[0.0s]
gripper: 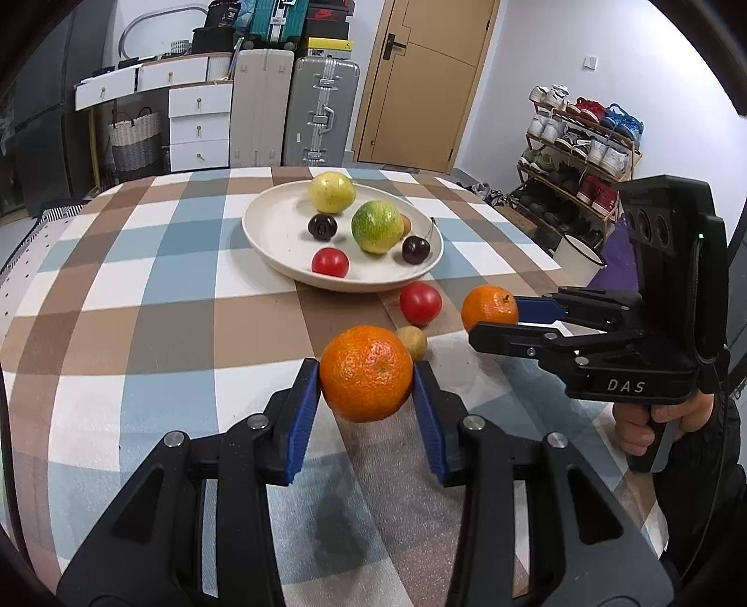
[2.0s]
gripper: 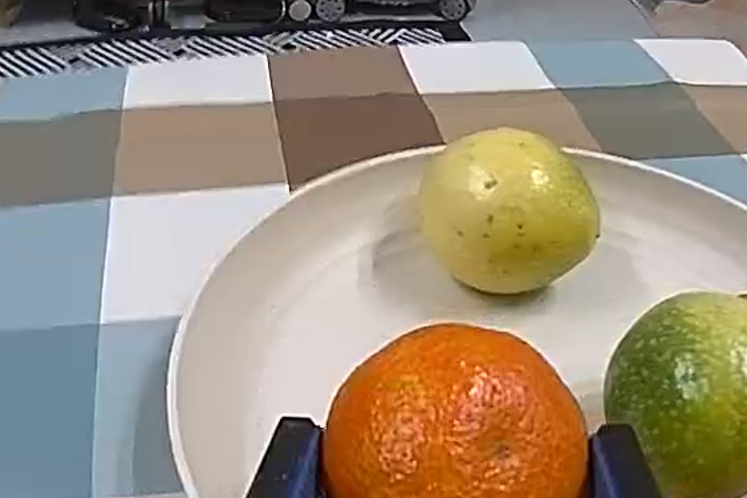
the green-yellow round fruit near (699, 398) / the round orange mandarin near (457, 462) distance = 3 in
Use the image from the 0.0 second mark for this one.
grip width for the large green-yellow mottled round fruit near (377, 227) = 2 in
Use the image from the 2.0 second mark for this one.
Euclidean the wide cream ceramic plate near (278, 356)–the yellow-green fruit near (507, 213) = 3 in
